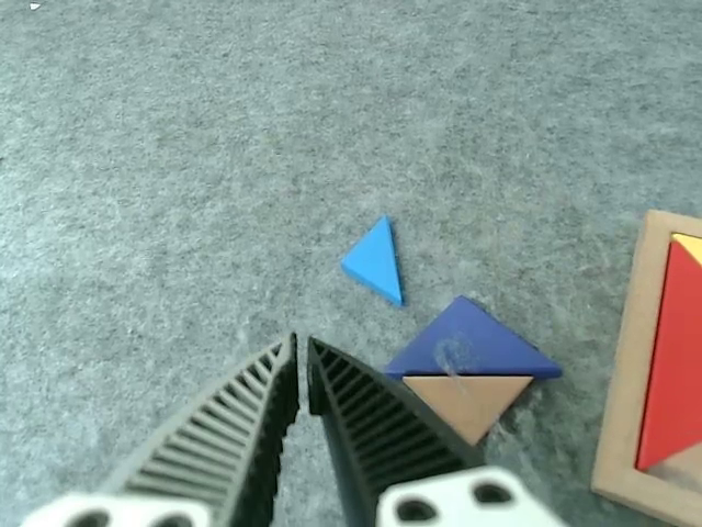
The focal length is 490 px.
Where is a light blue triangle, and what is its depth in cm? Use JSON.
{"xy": [375, 265], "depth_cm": 22.1}
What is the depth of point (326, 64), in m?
0.309
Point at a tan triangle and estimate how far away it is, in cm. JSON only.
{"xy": [471, 401], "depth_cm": 17.7}
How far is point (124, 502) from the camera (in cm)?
7.3
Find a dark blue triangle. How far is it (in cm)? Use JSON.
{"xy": [472, 346], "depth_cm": 18.8}
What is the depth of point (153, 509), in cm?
7.1
